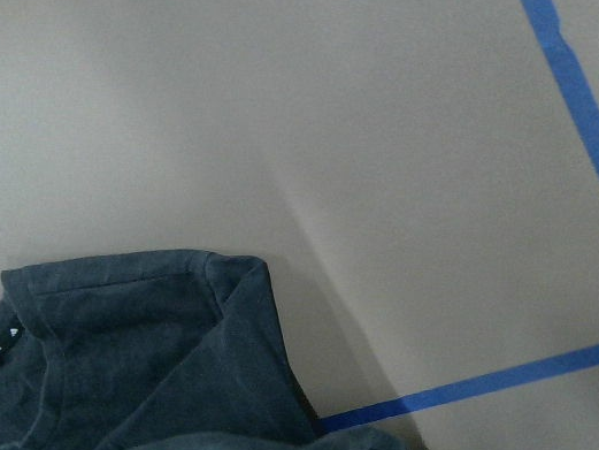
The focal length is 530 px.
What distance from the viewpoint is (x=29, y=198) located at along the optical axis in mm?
320

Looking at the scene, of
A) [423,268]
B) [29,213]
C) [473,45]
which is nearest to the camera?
[473,45]

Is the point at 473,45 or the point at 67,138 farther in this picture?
the point at 67,138

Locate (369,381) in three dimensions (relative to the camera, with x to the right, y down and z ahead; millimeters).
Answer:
(37, 82, 282)

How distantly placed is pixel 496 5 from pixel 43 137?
0.248 metres

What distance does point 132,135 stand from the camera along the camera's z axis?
28.6 cm

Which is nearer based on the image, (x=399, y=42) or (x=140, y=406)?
(x=399, y=42)

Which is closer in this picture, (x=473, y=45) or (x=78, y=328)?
(x=473, y=45)

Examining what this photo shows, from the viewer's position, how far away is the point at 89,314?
317 mm

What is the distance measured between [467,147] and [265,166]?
0.316ft

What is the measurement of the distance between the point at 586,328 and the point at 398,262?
0.086 meters

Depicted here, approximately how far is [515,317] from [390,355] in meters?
0.063

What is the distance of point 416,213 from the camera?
25.0cm

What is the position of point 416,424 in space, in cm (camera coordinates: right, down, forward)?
(6.1, 10.3, 28.1)

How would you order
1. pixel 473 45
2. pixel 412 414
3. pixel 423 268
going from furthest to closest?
pixel 412 414
pixel 423 268
pixel 473 45

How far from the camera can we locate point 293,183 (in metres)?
0.265

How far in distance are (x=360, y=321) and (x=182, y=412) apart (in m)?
0.127

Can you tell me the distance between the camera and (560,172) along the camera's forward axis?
0.227m

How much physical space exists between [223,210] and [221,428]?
0.428ft

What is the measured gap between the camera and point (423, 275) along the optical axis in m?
0.258

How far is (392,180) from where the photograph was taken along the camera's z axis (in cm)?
24.9

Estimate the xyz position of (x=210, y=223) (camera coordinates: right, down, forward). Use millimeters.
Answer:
(-48, -1, 286)

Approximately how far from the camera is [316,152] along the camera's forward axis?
0.257 meters
